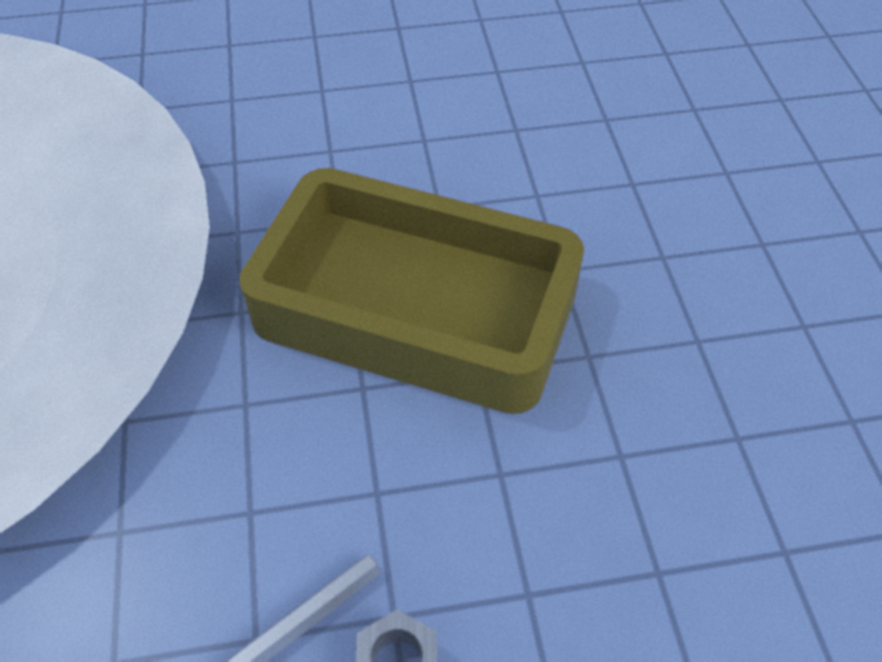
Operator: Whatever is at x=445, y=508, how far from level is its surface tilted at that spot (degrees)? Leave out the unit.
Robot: 0
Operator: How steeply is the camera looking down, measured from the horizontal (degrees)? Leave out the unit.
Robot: 54
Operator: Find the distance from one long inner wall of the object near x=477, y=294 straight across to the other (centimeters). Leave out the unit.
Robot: 4.5
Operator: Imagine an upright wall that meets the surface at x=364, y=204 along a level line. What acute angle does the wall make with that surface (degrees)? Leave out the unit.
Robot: 0
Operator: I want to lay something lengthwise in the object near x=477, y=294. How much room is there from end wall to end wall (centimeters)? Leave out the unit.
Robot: 8.2
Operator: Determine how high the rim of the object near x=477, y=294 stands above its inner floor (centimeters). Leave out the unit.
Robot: 1.5
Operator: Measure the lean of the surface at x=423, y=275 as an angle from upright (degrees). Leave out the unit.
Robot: 90
